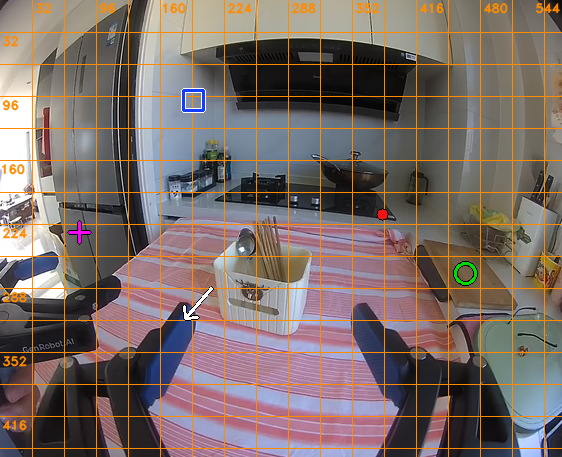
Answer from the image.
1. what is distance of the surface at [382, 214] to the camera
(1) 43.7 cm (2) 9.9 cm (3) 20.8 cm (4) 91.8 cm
4
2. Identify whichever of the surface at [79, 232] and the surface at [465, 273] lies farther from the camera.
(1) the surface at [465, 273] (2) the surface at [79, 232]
2
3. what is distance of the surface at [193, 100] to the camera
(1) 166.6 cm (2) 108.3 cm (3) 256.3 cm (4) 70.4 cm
2
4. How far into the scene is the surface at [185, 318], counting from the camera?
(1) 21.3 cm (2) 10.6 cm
2
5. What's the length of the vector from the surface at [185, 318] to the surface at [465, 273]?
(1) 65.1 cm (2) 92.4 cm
1
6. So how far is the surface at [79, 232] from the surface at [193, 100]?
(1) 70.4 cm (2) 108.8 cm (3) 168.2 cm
2
